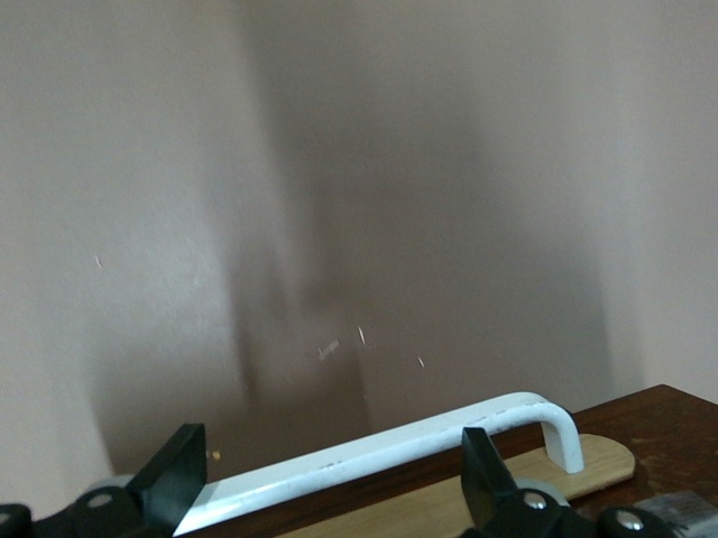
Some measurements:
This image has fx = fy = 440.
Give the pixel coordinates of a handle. (404, 448)
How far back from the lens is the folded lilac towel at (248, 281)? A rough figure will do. no folded lilac towel visible
